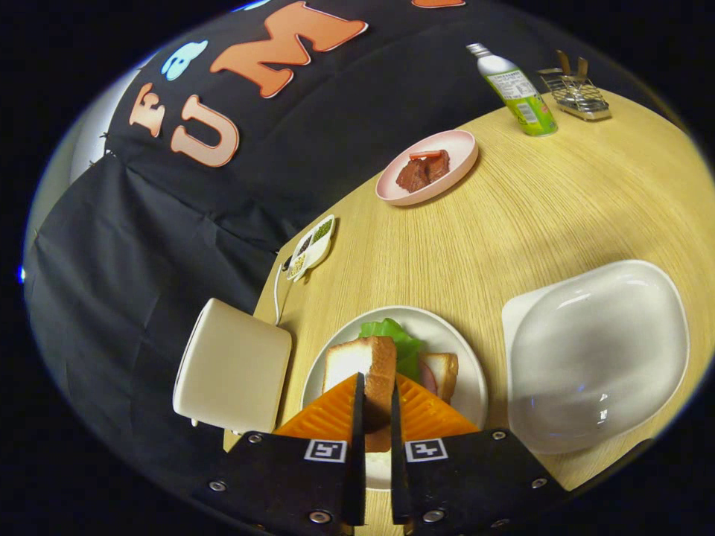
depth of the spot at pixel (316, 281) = 18.5 inches
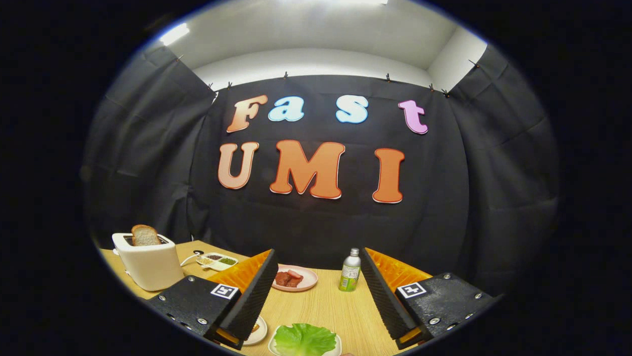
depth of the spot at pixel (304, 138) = 35.7 inches
